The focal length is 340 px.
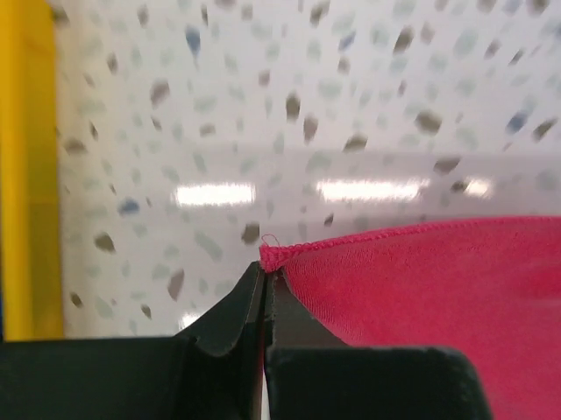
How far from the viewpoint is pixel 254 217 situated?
0.29 metres

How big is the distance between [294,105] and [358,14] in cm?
9.2

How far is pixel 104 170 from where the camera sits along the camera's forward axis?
29.9 centimetres

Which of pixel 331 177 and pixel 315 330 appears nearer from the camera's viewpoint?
pixel 315 330

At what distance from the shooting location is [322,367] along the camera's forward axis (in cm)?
3.2

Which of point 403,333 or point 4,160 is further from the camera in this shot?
point 403,333

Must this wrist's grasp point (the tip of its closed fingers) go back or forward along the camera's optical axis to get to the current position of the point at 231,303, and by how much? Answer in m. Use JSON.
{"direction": "back", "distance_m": 0.051}

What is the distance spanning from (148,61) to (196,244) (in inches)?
6.48

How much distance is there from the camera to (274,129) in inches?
11.40

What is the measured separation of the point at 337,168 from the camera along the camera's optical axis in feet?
0.94

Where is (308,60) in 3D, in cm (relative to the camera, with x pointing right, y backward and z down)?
(1.9, -28.6, -12.8)

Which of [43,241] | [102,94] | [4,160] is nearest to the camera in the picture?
[4,160]

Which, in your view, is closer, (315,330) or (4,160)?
(315,330)

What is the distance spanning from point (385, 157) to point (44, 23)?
304 millimetres

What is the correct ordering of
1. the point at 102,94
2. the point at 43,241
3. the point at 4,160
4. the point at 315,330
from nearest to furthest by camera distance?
1. the point at 315,330
2. the point at 4,160
3. the point at 43,241
4. the point at 102,94

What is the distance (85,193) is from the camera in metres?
0.30

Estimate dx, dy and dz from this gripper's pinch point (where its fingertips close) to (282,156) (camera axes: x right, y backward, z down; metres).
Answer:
(0.005, -0.142, -0.072)

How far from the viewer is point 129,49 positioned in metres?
0.29

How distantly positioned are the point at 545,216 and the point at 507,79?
0.383ft

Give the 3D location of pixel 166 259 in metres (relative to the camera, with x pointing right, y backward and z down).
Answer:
(-0.104, -0.298, 0.041)

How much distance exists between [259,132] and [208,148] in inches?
1.83

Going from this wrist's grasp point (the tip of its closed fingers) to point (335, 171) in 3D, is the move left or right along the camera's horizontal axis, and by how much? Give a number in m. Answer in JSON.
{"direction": "right", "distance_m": 0.049}

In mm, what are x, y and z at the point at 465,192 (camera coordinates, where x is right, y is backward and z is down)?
(149, -282, -17)

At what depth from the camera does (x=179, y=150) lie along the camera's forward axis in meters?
0.29

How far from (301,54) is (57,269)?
28.1cm

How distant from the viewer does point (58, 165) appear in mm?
301

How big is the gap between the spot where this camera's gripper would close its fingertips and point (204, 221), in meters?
0.16
